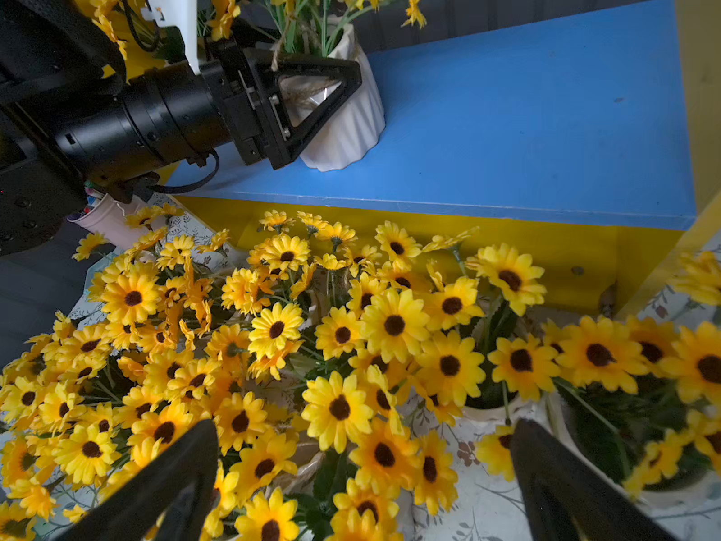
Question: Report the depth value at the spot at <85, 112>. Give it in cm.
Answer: ~20.6 cm

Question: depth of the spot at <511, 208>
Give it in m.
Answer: ~0.198 m

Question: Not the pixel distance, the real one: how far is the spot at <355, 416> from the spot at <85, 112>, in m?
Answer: ~0.252 m

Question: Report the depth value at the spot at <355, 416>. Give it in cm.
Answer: ~16.7 cm

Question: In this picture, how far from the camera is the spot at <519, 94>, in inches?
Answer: ~9.4 in

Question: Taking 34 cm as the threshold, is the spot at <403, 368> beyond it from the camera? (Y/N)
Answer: N

